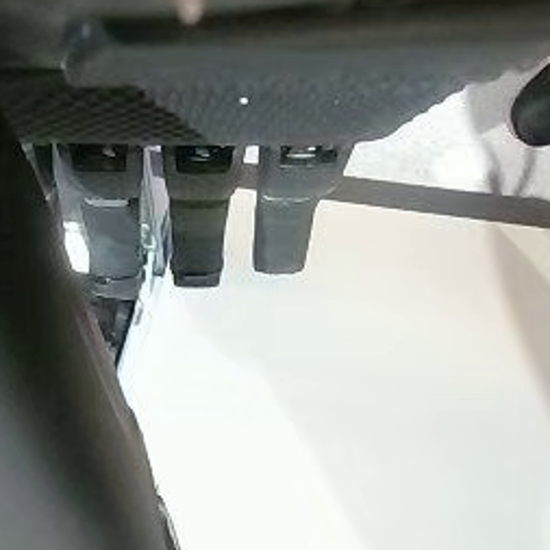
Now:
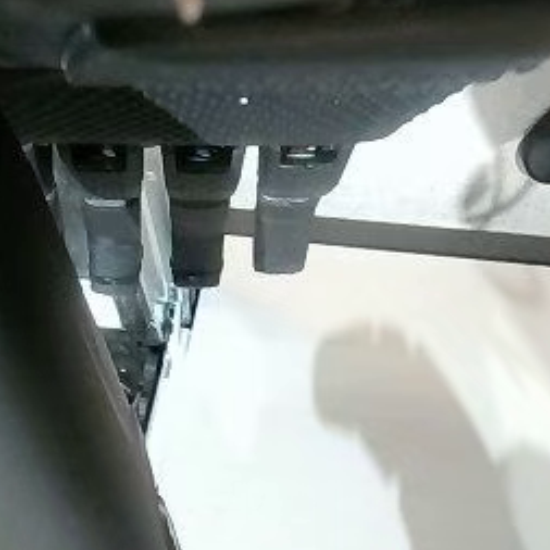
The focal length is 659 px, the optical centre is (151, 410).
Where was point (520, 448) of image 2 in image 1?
[490, 401]
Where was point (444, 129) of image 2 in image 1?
hidden
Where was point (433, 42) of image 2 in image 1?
on the gripper
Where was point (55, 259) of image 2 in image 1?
on the gripper
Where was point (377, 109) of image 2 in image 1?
on the gripper
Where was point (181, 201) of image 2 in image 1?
on the gripper
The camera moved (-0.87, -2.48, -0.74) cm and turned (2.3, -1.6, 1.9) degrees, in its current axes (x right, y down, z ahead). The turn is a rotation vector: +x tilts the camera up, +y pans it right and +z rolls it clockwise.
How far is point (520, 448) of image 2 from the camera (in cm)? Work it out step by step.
Match in image 1: (490, 401)
Lens distortion: small
Corrected for the turn = (490, 401) rotated by (-2.3, 1.6, -1.9) degrees = (514, 416)
Shift in y = 416 - 448 = -32 px
Pixels from centre = 416 - 410 = 6 px
Depth = (focal length * move down - pixels from centre * move ahead) / shift = (659 * (-2.48) - 6 * (-0.74)) / (-32) = (-1634.32 - (-4.44)) / (-32) = -1629.88 / (-32) = 50.9 cm
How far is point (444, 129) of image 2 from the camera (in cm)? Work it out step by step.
Match in image 1: hidden, so can't triangulate
Depth ~ 72.5 cm
